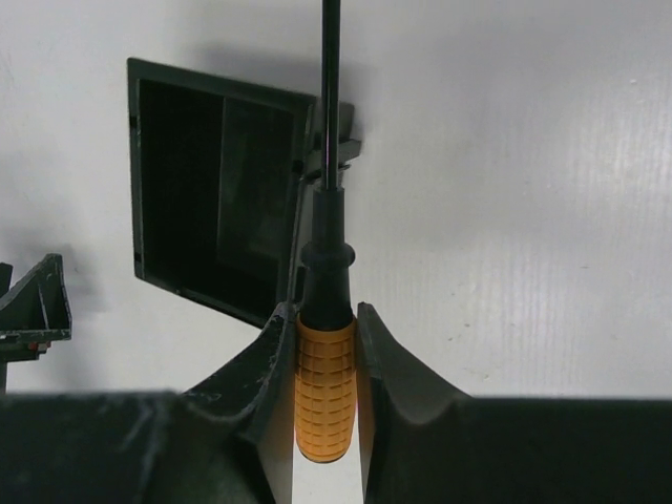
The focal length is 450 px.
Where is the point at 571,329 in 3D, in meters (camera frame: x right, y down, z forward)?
(0.143, 0.047, 0.276)

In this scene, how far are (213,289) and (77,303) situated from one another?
232 millimetres

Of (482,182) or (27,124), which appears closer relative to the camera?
(482,182)

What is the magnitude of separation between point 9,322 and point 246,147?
0.261 metres

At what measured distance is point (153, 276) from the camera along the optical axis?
1.023ft

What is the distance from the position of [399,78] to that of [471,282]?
5.31 inches

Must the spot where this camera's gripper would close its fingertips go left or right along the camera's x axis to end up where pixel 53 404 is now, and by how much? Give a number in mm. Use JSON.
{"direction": "left", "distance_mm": 18}

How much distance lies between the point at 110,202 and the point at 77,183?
4.3 centimetres

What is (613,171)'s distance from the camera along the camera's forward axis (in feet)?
0.787

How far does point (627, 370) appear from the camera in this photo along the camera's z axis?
10.63 inches

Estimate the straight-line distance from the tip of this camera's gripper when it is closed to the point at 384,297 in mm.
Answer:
178

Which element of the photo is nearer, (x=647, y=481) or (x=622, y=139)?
(x=647, y=481)

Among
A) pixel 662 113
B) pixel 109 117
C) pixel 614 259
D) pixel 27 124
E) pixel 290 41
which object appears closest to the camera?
pixel 662 113

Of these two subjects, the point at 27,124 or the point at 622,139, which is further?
the point at 27,124

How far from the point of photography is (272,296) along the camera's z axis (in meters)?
0.341

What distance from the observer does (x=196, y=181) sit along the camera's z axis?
323 mm

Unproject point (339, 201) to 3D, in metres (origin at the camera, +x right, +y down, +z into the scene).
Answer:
(0.001, -0.014, 0.127)

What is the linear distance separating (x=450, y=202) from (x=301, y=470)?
0.927 feet

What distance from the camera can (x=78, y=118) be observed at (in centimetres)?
39.1

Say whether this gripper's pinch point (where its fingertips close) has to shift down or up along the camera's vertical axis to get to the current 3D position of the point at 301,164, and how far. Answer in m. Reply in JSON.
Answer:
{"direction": "up", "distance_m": 0.061}

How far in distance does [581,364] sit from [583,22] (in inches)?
7.66

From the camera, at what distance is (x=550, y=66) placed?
236 mm

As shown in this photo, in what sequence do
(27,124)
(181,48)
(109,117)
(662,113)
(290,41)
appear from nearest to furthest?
(662,113) → (290,41) → (181,48) → (109,117) → (27,124)

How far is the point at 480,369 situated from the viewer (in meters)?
0.310

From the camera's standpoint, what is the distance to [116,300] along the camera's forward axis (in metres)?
0.451

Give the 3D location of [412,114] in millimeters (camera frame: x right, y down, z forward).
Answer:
(45, -83, 274)

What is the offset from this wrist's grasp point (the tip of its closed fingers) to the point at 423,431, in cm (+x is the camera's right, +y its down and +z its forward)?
(1.2, 0.1, -10.4)
